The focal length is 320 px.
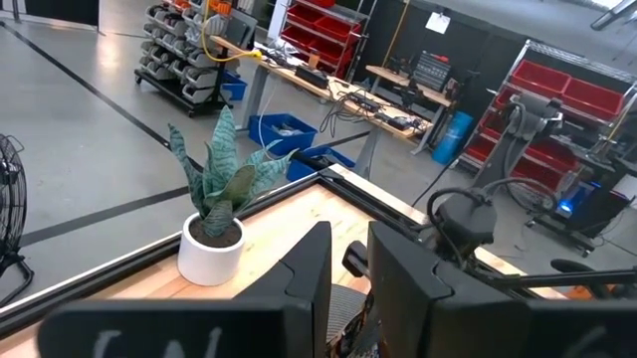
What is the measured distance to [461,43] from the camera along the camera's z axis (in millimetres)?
4293

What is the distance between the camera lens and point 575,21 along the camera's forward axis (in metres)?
3.794

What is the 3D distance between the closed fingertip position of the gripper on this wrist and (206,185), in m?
0.394

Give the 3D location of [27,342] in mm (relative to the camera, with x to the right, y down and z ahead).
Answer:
(-320, 175, 348)

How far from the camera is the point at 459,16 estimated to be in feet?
14.134

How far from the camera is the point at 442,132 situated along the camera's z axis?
449.9 cm

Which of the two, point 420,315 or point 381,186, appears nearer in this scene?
point 420,315

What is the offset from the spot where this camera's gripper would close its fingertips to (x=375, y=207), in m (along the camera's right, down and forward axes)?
(0.139, 0.050, 0.775)

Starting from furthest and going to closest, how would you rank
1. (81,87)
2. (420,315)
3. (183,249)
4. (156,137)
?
(81,87), (156,137), (183,249), (420,315)

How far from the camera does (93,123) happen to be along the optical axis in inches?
92.87

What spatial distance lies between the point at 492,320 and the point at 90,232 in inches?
74.73

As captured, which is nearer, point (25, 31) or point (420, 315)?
point (420, 315)

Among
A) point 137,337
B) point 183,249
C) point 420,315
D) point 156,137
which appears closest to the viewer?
point 137,337

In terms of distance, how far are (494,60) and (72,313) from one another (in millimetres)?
4925

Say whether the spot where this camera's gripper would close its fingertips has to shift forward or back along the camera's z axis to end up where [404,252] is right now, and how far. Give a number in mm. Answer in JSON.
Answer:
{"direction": "back", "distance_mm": 30}

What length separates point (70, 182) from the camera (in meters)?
1.775

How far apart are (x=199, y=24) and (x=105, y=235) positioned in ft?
6.350

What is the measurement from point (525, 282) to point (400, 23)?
4669 mm

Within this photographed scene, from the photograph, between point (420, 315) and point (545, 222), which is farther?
point (545, 222)

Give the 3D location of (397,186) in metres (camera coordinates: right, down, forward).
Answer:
(0.783, 0.046, 3.304)

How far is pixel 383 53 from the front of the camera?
474.3cm

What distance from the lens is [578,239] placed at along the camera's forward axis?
11.407 feet

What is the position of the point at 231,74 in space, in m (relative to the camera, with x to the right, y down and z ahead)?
(-0.952, -1.146, 3.410)

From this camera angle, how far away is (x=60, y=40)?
356.4 centimetres

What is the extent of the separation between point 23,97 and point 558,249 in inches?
193.39

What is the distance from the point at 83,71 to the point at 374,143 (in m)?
2.908

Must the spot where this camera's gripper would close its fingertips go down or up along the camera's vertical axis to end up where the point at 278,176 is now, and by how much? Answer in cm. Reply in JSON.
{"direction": "up", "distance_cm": 2.7}
